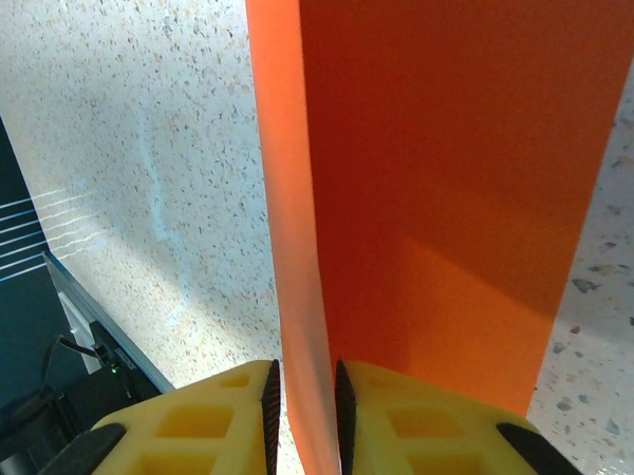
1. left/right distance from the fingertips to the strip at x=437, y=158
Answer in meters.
0.028m right
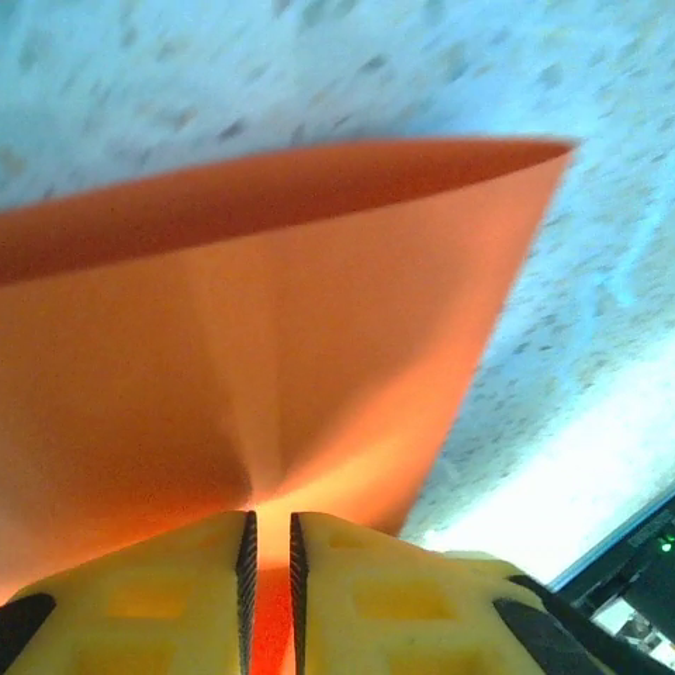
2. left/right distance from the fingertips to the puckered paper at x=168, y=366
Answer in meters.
0.014m left
